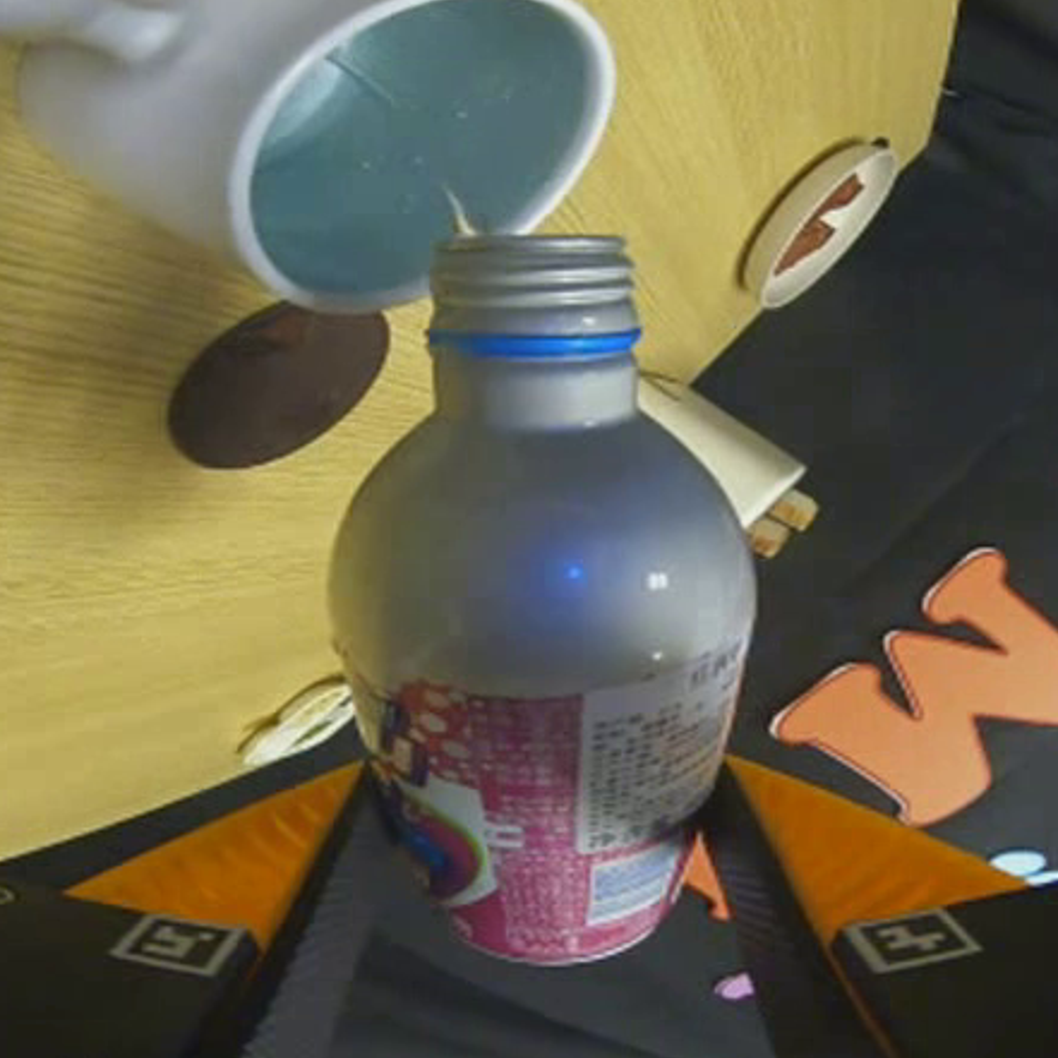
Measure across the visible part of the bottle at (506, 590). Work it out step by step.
Real size ≈ 6.4 cm
Edges: (331, 555), (750, 639)
Size in the image = √((750 − 331)² + (639 − 555)²) = 427 px
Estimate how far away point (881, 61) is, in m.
0.48
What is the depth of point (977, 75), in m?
0.70
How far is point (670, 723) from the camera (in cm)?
10.8
